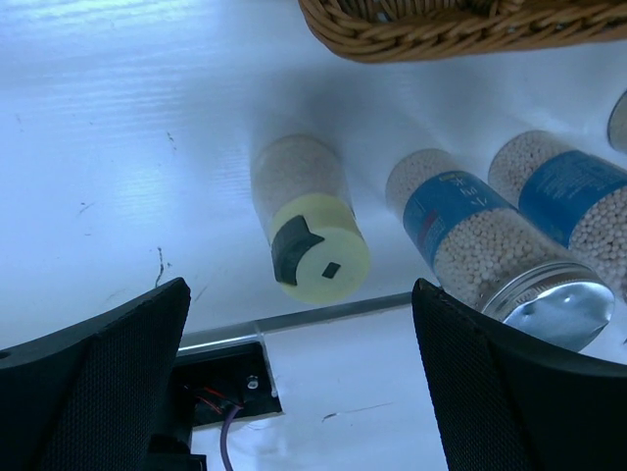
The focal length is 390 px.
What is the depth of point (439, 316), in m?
0.112
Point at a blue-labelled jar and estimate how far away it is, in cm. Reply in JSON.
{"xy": [486, 254], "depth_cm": 18.4}
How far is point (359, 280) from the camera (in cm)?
19.3
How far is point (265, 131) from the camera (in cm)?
25.1
